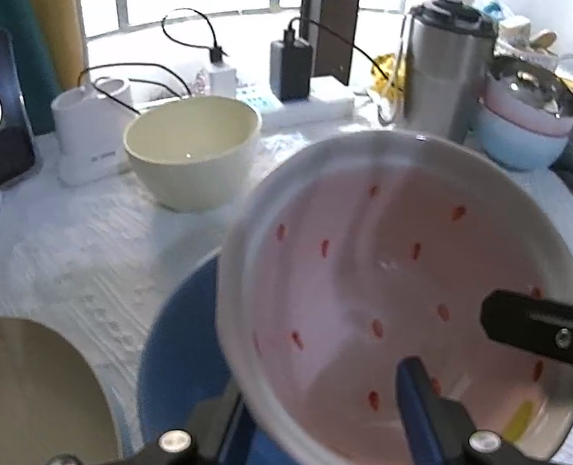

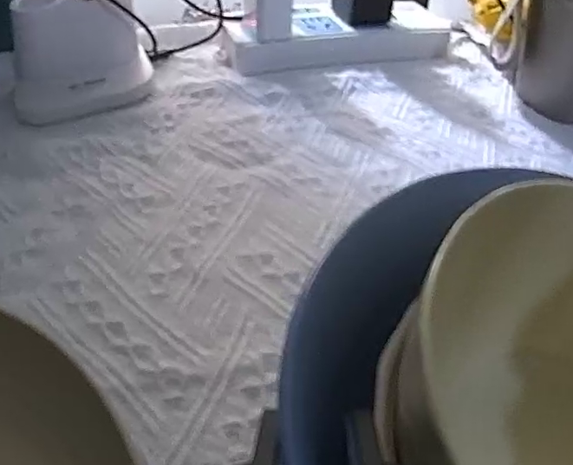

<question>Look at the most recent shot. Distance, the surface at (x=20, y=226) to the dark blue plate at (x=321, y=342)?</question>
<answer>20.3 centimetres</answer>
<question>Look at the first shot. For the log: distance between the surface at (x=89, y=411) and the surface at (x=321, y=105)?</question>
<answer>38.5 centimetres</answer>
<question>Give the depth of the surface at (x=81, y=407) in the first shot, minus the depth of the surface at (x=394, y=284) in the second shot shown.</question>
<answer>4.2 centimetres</answer>
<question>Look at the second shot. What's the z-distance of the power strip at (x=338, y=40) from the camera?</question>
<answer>38.9 centimetres</answer>
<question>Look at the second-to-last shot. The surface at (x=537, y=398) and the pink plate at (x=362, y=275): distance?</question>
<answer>8.2 centimetres</answer>
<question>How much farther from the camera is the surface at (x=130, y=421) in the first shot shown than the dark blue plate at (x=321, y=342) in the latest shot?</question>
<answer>7.9 centimetres</answer>
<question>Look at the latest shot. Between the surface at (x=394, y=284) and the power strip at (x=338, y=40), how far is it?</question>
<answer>29.3 centimetres</answer>
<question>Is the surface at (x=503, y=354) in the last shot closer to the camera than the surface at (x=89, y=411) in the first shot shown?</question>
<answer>yes</answer>
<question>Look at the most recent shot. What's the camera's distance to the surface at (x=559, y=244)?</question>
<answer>14.0 centimetres</answer>
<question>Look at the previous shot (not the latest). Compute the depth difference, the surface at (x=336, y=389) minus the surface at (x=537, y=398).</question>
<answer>3.4 centimetres</answer>
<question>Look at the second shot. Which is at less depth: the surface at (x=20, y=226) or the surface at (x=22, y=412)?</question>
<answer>the surface at (x=22, y=412)</answer>
